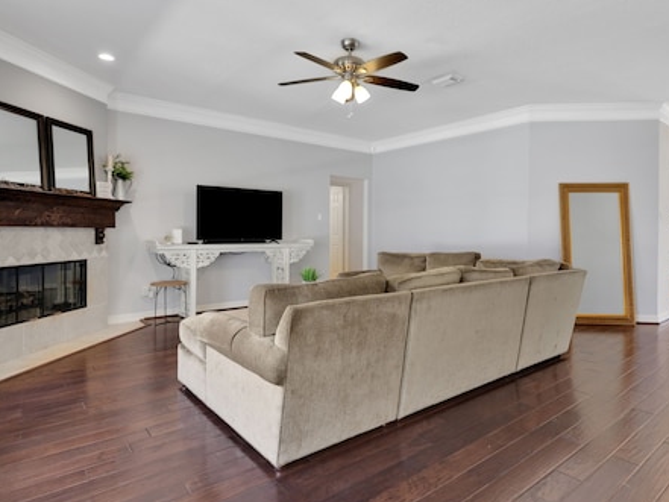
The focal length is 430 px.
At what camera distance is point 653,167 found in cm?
501

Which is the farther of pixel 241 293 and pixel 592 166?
pixel 241 293

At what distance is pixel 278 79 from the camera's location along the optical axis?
4427 mm

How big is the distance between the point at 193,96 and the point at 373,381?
4150 mm

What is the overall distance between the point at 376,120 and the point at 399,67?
6.57ft

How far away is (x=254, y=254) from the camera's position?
615 cm

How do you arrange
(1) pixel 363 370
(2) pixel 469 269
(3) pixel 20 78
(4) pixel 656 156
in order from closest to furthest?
(1) pixel 363 370 → (2) pixel 469 269 → (3) pixel 20 78 → (4) pixel 656 156

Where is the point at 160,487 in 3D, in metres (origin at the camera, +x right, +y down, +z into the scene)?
(-0.76, 1.04, 1.97)

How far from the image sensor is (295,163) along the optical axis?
21.4 ft

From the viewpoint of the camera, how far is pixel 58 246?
4224 millimetres

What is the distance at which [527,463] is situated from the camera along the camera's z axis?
205cm

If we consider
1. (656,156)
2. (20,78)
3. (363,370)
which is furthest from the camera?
(656,156)

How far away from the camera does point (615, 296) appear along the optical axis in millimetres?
5133

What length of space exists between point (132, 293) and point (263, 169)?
7.79 ft

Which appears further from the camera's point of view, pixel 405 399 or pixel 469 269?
pixel 469 269

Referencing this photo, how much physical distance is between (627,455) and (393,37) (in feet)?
10.5

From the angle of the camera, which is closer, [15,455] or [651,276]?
[15,455]

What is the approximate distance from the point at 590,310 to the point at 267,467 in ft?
15.6

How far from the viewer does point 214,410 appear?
2631mm

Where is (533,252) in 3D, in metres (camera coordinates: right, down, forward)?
(2.59, 0.02, 5.36)

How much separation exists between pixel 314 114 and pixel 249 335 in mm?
4150

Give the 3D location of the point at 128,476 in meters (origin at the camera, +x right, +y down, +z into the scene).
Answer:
(-0.94, 1.04, 2.06)

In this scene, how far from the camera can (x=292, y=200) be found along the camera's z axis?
21.4ft
